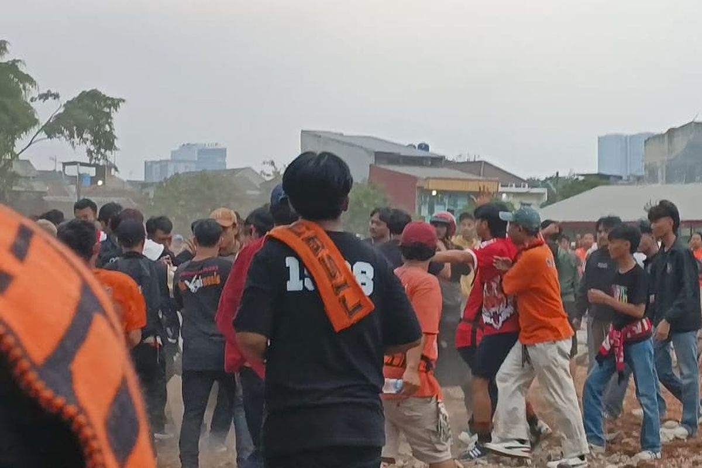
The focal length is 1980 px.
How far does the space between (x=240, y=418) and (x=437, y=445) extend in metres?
2.49

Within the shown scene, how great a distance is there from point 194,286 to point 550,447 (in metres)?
3.92

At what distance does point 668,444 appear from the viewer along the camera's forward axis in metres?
15.7

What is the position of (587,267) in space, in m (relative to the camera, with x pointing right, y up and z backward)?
(2.06, -0.29, -17.18)

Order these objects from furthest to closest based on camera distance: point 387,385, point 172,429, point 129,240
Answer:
point 172,429 > point 129,240 > point 387,385

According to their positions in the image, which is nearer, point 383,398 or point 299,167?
point 299,167

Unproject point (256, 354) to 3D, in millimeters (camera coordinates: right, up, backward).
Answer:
(-333, -424, -6975)

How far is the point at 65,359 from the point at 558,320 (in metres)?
11.8

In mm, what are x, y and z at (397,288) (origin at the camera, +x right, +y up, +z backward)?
(170, -197, -7220)

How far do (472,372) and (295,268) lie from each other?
752cm

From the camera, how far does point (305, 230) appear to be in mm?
7017

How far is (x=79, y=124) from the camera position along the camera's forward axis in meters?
52.7

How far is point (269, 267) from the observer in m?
6.86

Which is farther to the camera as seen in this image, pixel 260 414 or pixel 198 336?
pixel 198 336

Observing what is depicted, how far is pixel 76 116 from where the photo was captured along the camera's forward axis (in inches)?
2061

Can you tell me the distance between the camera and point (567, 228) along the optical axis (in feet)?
245

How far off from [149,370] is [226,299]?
412 centimetres

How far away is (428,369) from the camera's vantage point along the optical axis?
10.7m

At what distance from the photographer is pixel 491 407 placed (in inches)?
567

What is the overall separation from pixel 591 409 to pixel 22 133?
31.9 meters

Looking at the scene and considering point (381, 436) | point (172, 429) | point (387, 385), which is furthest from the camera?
point (172, 429)

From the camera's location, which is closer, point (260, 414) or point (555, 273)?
point (260, 414)

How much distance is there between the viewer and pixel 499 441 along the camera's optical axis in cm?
1376
